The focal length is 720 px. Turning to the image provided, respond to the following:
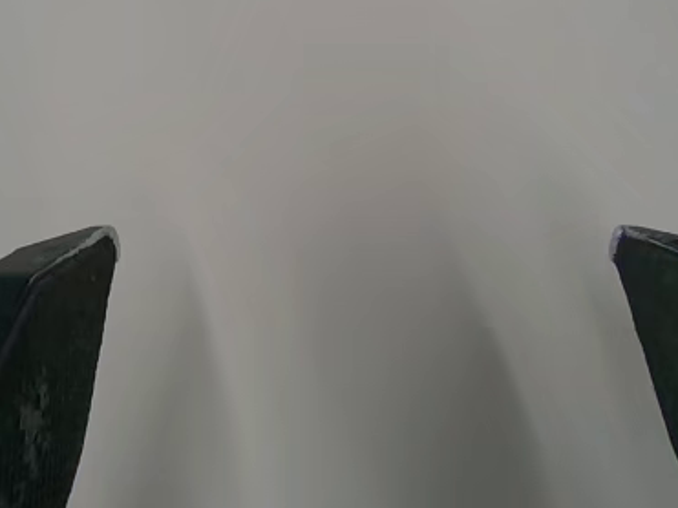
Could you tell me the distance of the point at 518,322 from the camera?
0.13 metres

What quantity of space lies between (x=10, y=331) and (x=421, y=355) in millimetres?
81

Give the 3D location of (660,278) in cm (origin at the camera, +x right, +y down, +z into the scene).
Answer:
(3.9, 0.3, 9.0)

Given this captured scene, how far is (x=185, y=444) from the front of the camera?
0.12 m

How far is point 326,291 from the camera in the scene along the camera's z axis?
0.449ft

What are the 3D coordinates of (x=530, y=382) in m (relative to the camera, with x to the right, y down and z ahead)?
(0.033, 0.022, 0.129)

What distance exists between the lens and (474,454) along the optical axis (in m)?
0.12

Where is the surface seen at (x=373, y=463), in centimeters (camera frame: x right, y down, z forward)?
(0.6, 3.5, 12.5)

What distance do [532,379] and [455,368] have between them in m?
0.01

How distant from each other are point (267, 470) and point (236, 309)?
1.14 inches

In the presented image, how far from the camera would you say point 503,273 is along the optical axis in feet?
0.45

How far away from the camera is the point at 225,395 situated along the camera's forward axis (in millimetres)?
129

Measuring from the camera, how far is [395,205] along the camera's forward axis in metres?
0.14

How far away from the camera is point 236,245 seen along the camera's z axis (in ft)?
0.46

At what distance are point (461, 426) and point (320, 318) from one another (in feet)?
0.10

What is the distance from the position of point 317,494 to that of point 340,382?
19 mm

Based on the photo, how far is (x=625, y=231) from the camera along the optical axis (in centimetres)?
9.7

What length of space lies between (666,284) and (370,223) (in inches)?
2.52

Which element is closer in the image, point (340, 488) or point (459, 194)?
point (340, 488)
